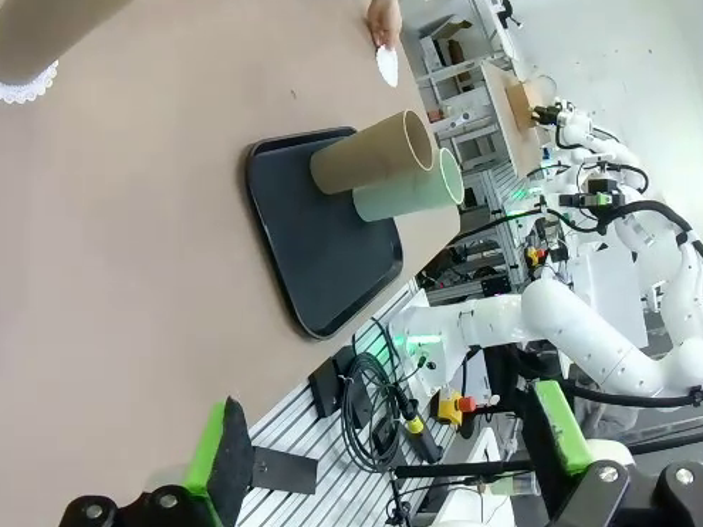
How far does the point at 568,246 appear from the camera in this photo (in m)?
2.870

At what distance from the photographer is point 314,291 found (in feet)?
2.192

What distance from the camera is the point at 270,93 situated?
676 millimetres

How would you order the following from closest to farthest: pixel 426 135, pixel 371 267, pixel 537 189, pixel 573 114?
1. pixel 426 135
2. pixel 371 267
3. pixel 573 114
4. pixel 537 189

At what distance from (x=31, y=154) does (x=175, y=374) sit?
23.8 cm

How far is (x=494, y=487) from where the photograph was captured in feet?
3.957

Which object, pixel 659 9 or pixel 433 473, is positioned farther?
pixel 659 9

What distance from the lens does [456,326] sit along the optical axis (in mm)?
1119

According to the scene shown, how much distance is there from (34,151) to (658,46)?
5177 mm

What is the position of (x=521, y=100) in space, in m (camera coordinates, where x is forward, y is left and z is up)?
(2.510, -0.897, 0.854)

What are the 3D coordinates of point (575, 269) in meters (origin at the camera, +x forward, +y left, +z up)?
(2.614, -1.217, -0.036)

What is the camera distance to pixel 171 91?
0.516 meters

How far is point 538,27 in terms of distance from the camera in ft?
14.683

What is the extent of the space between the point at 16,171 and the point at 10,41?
0.346 ft

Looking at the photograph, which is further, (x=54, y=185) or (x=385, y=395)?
(x=385, y=395)

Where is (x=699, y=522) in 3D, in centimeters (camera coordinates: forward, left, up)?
(6.8, -6.2, -4.6)

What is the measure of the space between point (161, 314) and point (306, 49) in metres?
0.523

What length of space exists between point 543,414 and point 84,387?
374 millimetres

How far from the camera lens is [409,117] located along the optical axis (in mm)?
673

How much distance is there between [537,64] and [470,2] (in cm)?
131.4

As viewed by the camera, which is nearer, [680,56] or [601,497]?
[601,497]

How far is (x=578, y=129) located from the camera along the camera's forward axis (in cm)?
233.5

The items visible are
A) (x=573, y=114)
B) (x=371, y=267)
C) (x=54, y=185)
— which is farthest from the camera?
(x=573, y=114)
